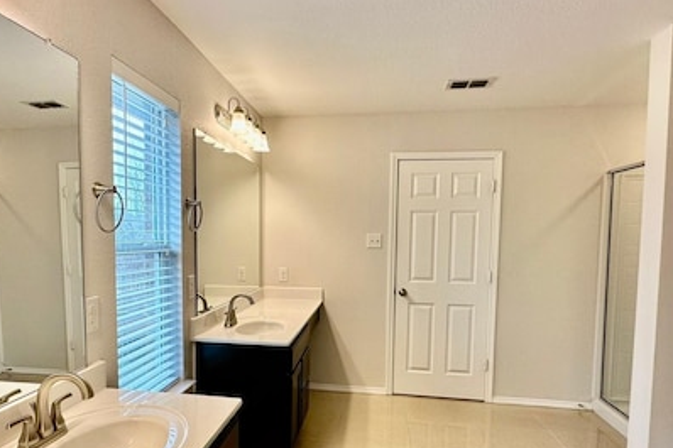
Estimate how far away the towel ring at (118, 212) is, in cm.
164.7
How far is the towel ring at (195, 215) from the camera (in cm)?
246.5
